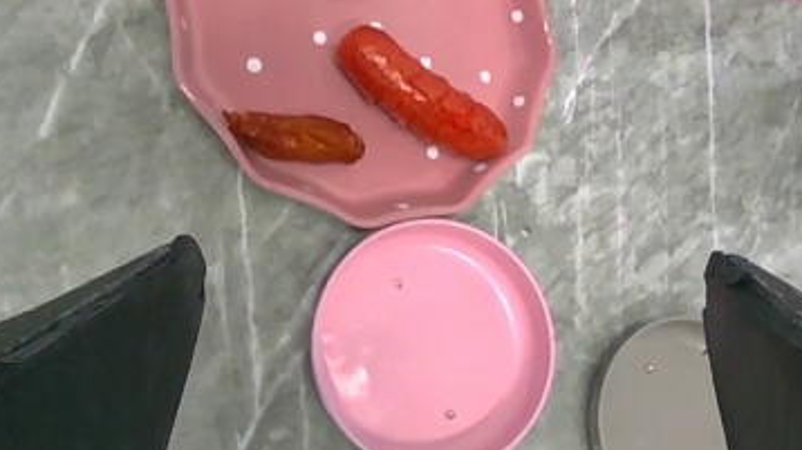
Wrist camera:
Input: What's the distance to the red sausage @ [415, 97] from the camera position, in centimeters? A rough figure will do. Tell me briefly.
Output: 39 cm, roughly.
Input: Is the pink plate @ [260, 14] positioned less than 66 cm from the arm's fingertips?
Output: yep
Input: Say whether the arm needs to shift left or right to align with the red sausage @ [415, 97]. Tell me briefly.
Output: Left!
